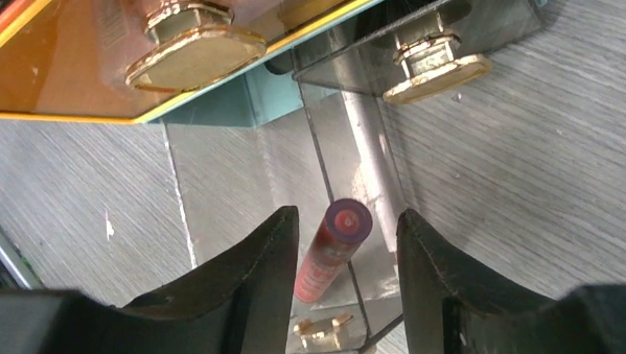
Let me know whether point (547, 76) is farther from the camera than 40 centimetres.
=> no
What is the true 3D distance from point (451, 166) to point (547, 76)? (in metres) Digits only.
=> 0.054
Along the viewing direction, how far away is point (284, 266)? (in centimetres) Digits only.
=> 11.9
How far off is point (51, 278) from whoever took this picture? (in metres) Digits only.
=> 0.410
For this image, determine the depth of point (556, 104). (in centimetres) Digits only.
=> 17.1
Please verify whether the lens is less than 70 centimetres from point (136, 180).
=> yes
